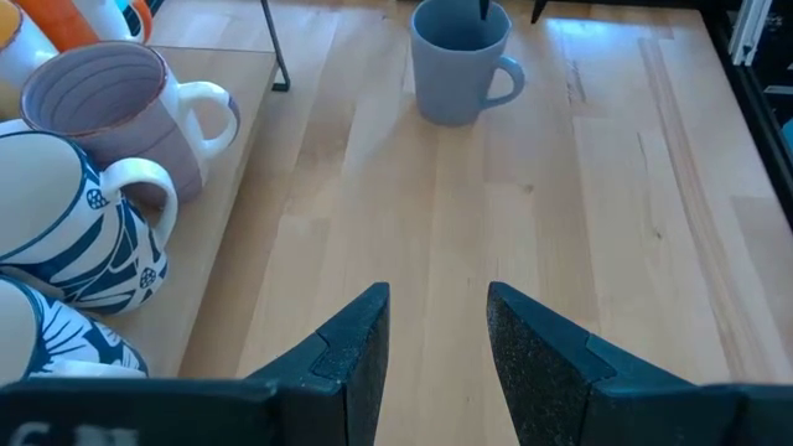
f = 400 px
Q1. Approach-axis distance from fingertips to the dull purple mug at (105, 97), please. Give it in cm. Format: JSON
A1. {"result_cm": 20.1}

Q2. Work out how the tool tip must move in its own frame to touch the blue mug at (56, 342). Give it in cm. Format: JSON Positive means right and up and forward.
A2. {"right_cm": -16.6, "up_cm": -5.5, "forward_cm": 5.4}

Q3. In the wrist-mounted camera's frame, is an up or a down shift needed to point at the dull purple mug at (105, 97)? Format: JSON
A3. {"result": "up"}

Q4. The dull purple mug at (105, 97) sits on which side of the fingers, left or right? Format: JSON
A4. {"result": "left"}

